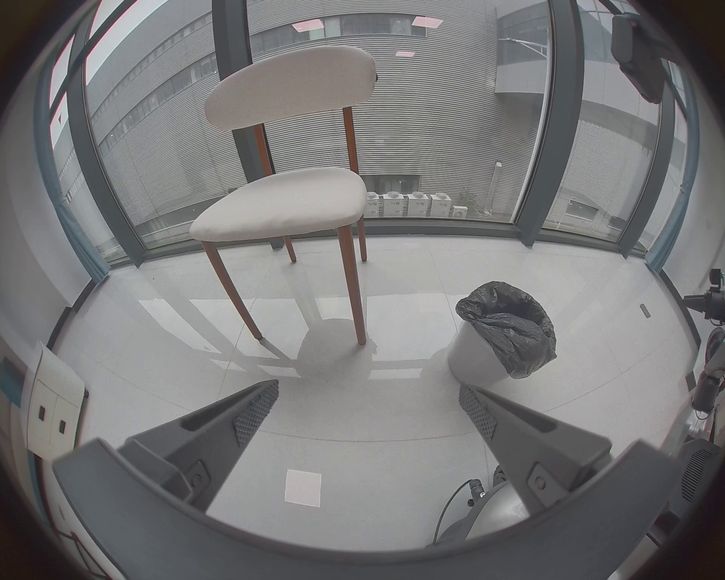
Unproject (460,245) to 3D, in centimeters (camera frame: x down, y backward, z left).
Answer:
(-24.2, -97.2, -53.6)

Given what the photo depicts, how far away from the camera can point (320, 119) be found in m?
0.702

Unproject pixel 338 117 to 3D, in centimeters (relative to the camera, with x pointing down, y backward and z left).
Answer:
(-77.8, -70.0, 10.1)

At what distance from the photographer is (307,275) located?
0.851 m

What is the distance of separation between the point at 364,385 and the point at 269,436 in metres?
0.300

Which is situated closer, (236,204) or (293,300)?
(236,204)

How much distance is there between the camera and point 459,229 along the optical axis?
3.242 feet

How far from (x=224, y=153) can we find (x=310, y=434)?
127.9 centimetres

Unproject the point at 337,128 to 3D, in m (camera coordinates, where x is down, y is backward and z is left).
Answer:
(-0.739, -0.736, 0.108)

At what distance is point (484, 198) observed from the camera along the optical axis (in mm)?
926

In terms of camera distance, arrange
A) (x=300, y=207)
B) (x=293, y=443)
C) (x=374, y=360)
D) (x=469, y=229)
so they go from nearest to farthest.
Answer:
(x=300, y=207) → (x=293, y=443) → (x=374, y=360) → (x=469, y=229)

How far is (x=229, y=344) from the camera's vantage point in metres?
0.619

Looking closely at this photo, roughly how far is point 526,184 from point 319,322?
1.317 metres

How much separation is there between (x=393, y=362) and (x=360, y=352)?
10.6 centimetres

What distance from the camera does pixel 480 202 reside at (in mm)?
943

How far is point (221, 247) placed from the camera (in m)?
1.077

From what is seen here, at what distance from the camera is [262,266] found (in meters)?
0.914

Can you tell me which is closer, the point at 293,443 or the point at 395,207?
the point at 293,443

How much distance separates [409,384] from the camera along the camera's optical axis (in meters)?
0.520

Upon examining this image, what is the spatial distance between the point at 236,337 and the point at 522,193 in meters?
1.603

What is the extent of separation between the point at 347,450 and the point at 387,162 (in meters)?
1.121

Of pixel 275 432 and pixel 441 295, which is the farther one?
pixel 441 295

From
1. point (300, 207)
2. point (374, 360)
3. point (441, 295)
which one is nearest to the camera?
point (300, 207)
